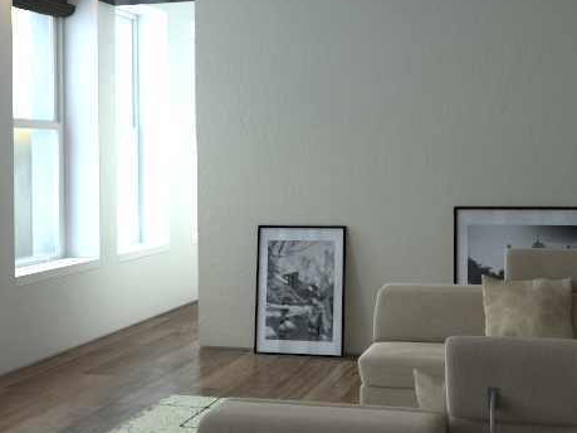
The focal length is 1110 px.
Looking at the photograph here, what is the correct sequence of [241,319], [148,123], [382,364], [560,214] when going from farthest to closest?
[148,123], [241,319], [560,214], [382,364]

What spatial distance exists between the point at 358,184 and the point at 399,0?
1.43m

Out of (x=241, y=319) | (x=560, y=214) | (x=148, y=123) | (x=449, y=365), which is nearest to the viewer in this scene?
(x=449, y=365)

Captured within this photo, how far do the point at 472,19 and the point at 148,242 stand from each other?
4.36 meters

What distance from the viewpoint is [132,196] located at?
36.5ft

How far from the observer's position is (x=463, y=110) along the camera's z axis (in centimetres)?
845

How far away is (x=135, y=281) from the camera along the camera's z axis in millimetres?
10299

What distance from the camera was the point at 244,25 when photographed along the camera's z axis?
347 inches

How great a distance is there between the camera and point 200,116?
8936mm

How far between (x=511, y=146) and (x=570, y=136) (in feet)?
1.37

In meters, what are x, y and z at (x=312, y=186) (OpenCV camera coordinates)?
(0.18, -0.23, 8.75)

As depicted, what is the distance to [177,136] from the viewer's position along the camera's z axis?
37.5 feet

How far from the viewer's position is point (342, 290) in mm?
8629

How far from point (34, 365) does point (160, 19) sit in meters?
4.30

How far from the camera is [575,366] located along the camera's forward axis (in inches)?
137

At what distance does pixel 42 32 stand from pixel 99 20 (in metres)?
0.54

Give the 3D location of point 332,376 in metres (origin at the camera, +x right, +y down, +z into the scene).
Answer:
(0.30, 1.10, 7.85)

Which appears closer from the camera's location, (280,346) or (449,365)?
(449,365)

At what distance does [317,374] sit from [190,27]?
220 inches

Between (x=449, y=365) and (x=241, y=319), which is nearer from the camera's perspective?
(x=449, y=365)

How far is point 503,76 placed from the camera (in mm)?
8367

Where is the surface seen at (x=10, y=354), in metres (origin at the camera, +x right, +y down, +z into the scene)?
(-1.99, 0.99, 7.94)

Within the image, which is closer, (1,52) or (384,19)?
(1,52)
